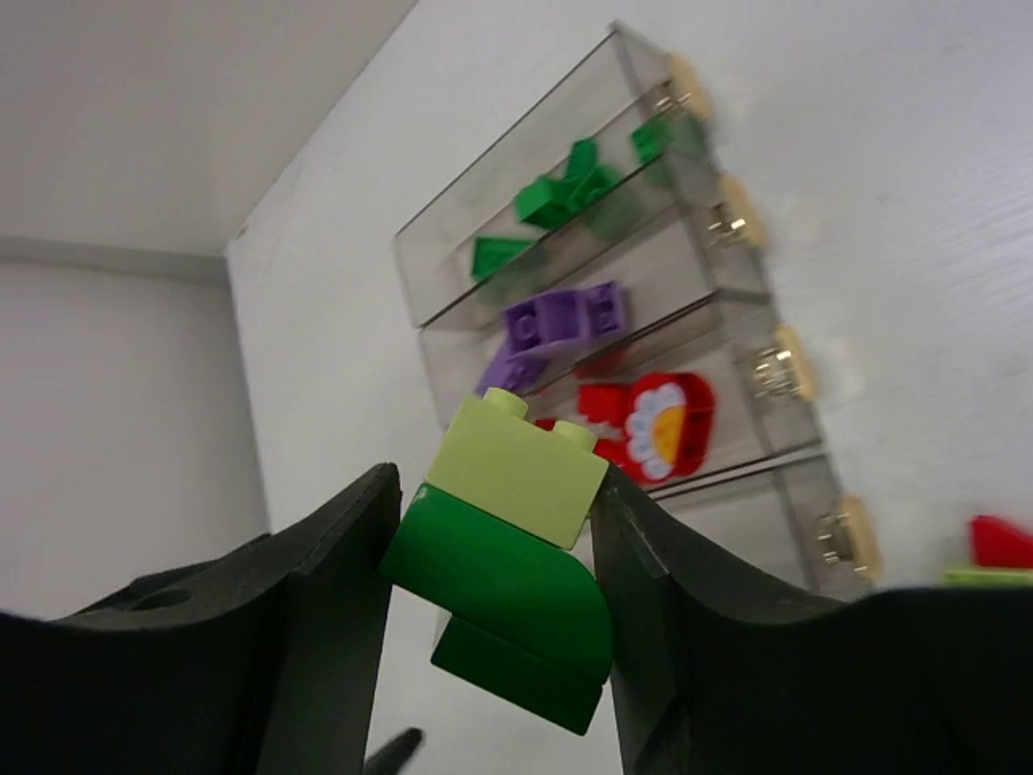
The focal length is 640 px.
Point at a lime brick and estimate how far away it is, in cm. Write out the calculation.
Pixel: (536, 477)
Endpoints: (449, 429), (593, 499)
Span in the image = √((593 - 449)² + (499 - 429)²) = 160 px
True span ≈ 3.1 cm
Distance from the camera = focal length × true span / span in the image = 640 × 3.1 / 160 = 12.4 cm
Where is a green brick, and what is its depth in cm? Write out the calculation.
Pixel: (478, 657)
Endpoints: (441, 640), (593, 711)
Span in the image = √((593 - 441)² + (711 - 640)²) = 168 px
True span ≈ 2.9 cm
Distance from the camera = focal length × true span / span in the image = 640 × 2.9 / 168 = 11.0 cm
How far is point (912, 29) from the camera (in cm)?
29.5
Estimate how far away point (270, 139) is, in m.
0.67
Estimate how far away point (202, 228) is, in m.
0.80
